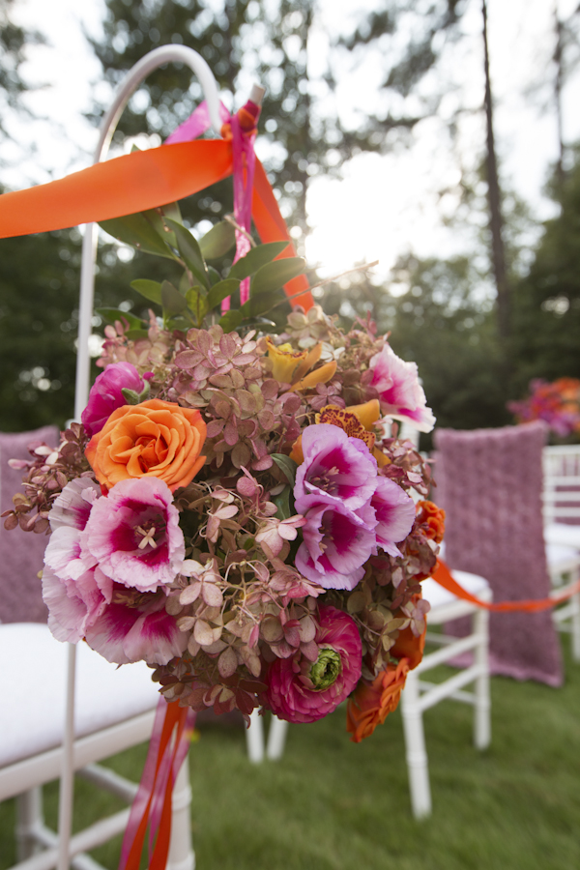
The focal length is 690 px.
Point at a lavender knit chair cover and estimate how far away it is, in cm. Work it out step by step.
Position in the image: (502, 536)
Edges: (478, 430), (531, 678)
Span in the image = sqrt((531 - 478)^2 + (678 - 430)^2) = 254 px
Actual span ≈ 71.9 cm
Distance from the camera = focal length * actual span / span in the image = 690 * 71.9 / 254 = 195.3 cm
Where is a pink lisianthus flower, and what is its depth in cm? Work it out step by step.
Position in the image: (73, 566)
Edges: (72, 642), (77, 478)
Span in the image = sqrt((77 - 72)^2 + (642 - 478)^2) = 164 px
Actual span ≈ 11.6 cm
Distance from the camera = focal length * actual span / span in the image = 690 * 11.6 / 164 = 48.8 cm
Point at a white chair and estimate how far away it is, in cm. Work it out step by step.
Position in the image: (449, 685)
Edges: (417, 817), (469, 573)
Span in the image = sqrt((469 - 417)^2 + (817 - 573)^2) = 249 px
Actual span ≈ 51.1 cm
Distance from the camera = focal length * actual span / span in the image = 690 * 51.1 / 249 = 141.6 cm
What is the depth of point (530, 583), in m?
1.90
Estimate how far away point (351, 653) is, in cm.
50.4
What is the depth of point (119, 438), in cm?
49.2
